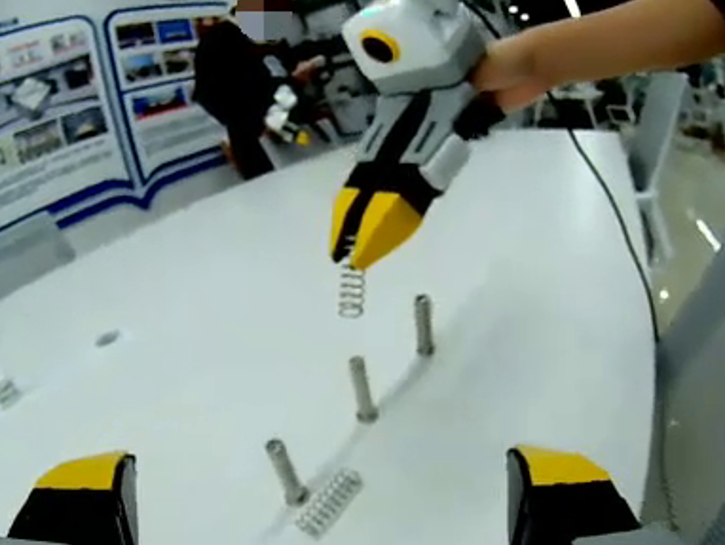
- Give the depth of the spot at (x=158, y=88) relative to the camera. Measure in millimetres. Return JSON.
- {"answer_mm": 2035}
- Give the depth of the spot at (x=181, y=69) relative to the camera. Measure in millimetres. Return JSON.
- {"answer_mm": 2136}
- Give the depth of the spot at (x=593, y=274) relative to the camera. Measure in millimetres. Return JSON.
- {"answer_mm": 440}
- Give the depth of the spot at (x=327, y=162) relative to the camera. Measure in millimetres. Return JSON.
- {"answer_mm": 1410}
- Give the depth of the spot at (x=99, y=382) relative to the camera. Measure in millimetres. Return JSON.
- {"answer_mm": 379}
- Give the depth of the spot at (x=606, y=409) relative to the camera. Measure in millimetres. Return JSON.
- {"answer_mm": 262}
